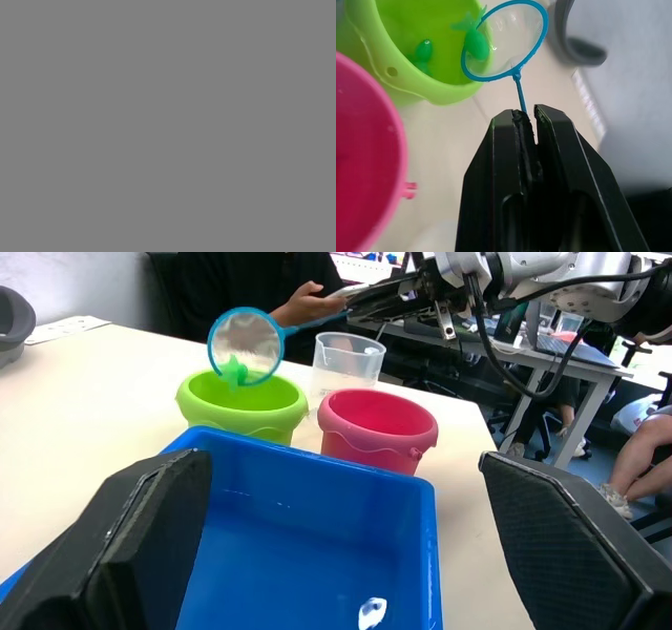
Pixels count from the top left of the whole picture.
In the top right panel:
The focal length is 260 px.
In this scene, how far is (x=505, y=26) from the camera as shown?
0.652ft

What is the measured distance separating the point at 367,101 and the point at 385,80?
0.080ft

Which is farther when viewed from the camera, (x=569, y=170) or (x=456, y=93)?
(x=456, y=93)

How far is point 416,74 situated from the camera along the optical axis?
0.167 meters

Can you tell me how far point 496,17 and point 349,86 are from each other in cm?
11.8

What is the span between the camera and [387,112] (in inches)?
5.95

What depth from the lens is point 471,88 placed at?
0.200 m

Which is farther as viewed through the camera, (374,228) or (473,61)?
(473,61)

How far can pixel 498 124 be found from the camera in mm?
76

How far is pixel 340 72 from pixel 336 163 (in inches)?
3.14

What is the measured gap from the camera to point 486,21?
20.1 cm

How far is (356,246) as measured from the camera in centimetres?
12.6

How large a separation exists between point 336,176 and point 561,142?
0.180 metres

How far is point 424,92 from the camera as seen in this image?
17.9 cm

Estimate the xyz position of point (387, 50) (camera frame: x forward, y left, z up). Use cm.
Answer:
(15.5, 7.2, 4.7)

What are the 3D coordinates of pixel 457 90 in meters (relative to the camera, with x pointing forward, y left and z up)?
(0.191, 0.035, 0.027)

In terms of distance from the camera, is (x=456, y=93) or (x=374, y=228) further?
(x=456, y=93)
